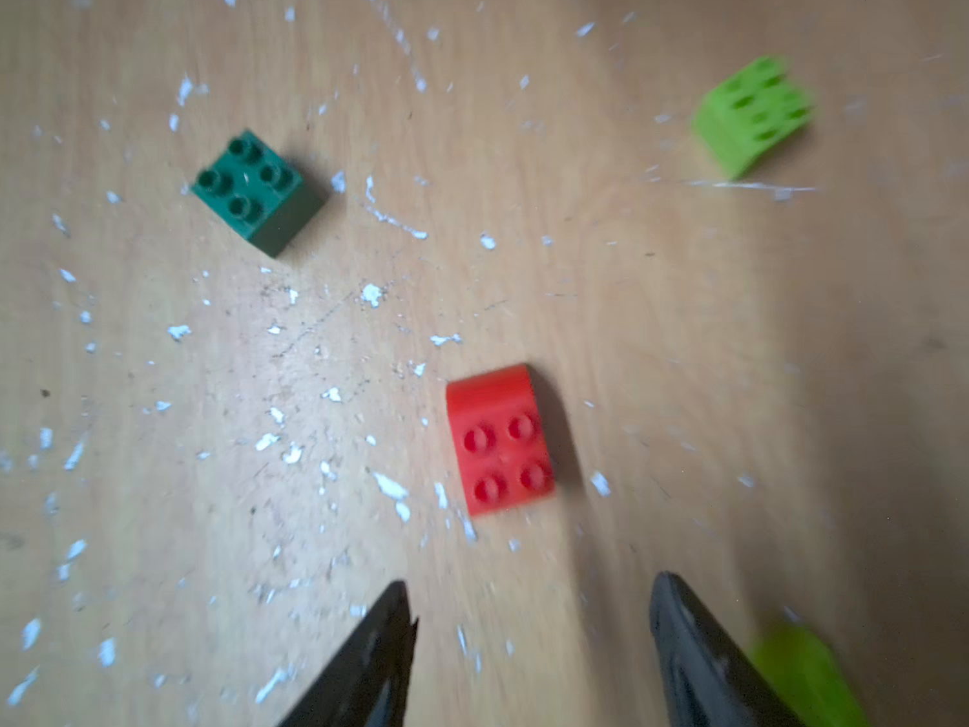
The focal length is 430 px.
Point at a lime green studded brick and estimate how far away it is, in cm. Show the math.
Pixel: (754, 108)
Edge pixels: (725, 81), (775, 144)
Apparent size = √((775 − 725)² + (144 − 81)²) = 80 px
Actual size ≈ 3.1 cm
Depth = focal length × actual size / apparent size = 430 × 3.1 / 80 = 16.7 cm
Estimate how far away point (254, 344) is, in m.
0.178
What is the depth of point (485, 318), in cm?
18.0
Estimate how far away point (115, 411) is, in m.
0.173
